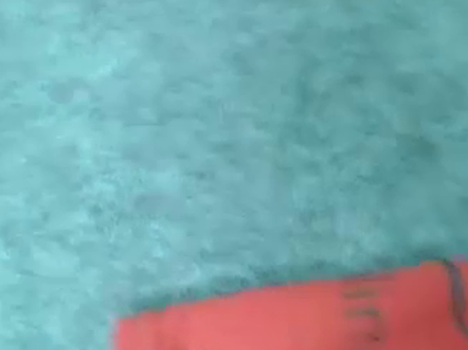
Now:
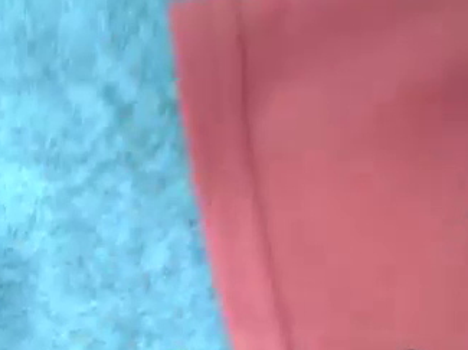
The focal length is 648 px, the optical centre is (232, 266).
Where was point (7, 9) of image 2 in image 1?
[13, 324]
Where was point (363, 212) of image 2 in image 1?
out of view
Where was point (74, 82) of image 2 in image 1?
out of view
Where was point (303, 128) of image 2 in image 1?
out of view
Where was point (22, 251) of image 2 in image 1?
out of view
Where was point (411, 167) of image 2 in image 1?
out of view
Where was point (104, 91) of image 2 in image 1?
out of view
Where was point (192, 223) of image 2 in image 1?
out of view
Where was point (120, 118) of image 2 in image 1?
out of view
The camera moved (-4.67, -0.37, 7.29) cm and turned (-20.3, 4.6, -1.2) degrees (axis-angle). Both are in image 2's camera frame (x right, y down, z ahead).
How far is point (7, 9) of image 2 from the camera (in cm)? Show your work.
Match in image 1: (13, 324)
Lens distortion: small
Corrected for the turn = (13, 324) rotated by (20.3, -4.6, 1.2) degrees = (-55, 82)
Parallax in y = 82 - 9 = 73 px
Pixels from centre = 82 - 266 = -184 px
Depth = (focal length · move down - pixels from centre · move ahead) / parallax = (648 · (-0.37) - (-184) · 7.29) / 73 = (-239.76 - (-1341.36)) / 73 = 1101.6 / 73 = 15.1 cm
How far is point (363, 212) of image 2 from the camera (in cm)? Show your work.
Match in image 1: out of view, so can't triangulate
Depth ≈ 17.0 cm
